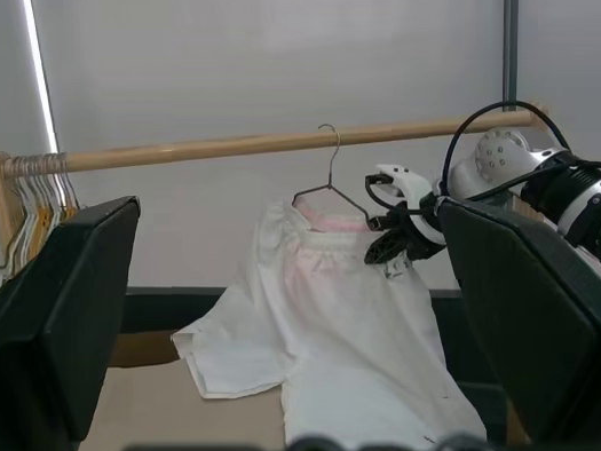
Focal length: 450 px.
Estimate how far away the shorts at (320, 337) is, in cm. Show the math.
Real size ≈ 37.7 cm
Opposite edges: (240, 277), (449, 433)
Apparent size = sqrt((449 - 240)^2 + (433 - 277)^2) = 261 px
Depth = focal length * real size / apparent size = 450 * 37.7 / 261 = 65.0 cm
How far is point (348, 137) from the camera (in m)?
0.62
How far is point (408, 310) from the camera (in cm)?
57.0
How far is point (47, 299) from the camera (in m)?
0.06
